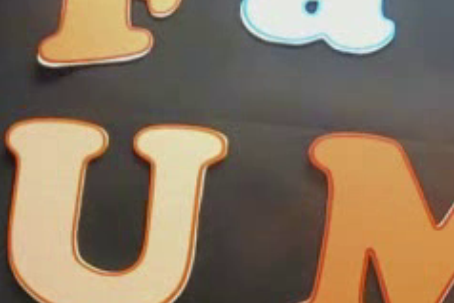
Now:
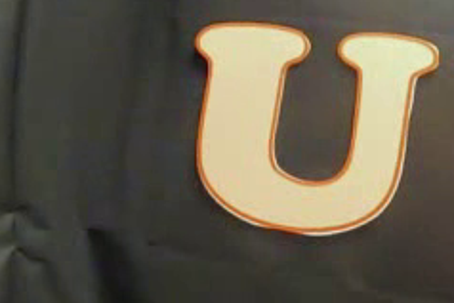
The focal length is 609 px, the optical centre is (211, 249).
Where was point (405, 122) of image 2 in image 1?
[195, 212]
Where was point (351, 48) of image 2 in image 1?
[146, 141]
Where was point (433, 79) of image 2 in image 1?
[223, 167]
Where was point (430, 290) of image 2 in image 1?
out of view
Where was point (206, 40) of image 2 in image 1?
[15, 137]
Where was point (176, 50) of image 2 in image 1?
out of view
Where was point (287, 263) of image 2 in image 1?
out of view
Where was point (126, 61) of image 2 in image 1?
out of view
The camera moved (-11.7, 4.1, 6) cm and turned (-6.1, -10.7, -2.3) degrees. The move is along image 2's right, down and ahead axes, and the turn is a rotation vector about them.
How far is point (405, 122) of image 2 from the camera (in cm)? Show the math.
Same point in image 1: (195, 212)
Lens distortion: too large to triangulate
Depth ≈ 75.6 cm
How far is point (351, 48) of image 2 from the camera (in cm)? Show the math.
Same point in image 1: (146, 141)
Lens distortion: too large to triangulate
Depth ≈ 76.5 cm
